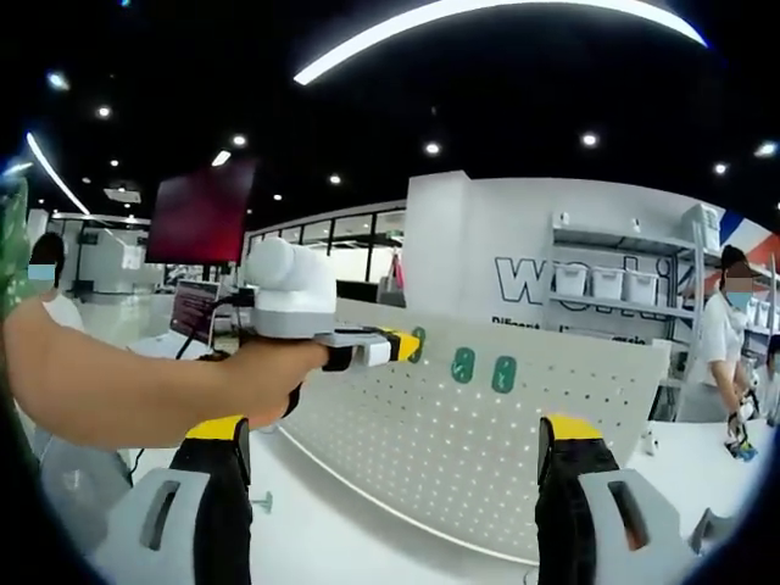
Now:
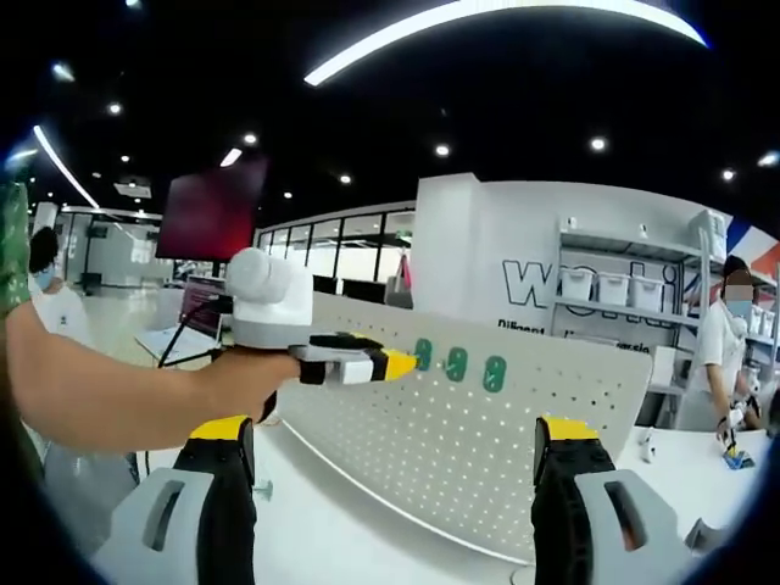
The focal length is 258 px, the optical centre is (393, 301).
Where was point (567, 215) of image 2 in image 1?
[559, 210]
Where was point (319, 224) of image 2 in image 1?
[310, 226]
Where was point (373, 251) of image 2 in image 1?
[364, 252]
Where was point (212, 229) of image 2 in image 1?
[202, 231]
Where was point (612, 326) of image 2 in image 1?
[607, 320]
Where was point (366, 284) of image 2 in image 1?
[358, 284]
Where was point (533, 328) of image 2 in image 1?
[527, 324]
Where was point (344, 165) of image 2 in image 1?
[334, 165]
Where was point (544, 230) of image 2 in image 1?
[536, 227]
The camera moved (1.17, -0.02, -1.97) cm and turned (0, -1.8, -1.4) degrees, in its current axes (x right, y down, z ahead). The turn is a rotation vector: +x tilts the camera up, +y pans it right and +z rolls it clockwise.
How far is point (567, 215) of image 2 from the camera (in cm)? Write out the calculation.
Match in image 1: (559, 210)
Lens distortion: too large to triangulate
Depth by eye ~ 213.6 cm
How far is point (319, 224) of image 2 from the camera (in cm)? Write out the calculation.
Match in image 1: (310, 226)
Lens distortion: small
Corrected for the turn = (310, 226) rotated by (0, 1.8, 1.4) degrees = (321, 225)
Disparity in x = 321 - 319 = 2 px, too small to triangulate
Depth by eye ~ 519.8 cm
